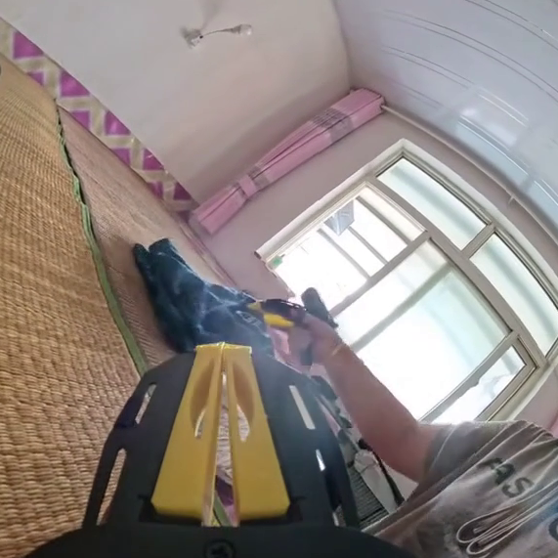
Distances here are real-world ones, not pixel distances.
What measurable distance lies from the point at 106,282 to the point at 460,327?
9.404 feet

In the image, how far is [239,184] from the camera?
2916mm

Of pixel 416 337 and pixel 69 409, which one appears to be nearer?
pixel 69 409

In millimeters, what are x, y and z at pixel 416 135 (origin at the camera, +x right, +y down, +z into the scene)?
(1687, -1779, 2997)

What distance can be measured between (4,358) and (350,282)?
2758 millimetres

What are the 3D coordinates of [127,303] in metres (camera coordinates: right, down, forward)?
(-0.255, 0.033, 0.420)

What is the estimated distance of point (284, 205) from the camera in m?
2.951

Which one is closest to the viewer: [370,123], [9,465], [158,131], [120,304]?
[9,465]

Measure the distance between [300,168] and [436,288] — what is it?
6.225 ft

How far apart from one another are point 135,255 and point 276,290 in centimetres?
201.8

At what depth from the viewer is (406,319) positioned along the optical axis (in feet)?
8.246

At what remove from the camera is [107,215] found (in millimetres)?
661

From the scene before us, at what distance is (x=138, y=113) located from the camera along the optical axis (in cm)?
202.2

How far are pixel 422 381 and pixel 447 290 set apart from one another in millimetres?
910

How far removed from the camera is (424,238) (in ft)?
8.784

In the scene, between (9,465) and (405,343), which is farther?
(405,343)

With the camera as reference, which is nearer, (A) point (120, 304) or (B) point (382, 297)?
(A) point (120, 304)

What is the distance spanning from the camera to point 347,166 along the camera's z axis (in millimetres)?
3000

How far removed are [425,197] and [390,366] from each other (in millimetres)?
1912

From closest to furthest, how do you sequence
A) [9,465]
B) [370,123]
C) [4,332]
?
[9,465] → [4,332] → [370,123]

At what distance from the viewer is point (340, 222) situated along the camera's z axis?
121.56 inches

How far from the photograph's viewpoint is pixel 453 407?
2.127 meters

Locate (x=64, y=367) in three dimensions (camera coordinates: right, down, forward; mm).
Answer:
(-203, 76, 199)
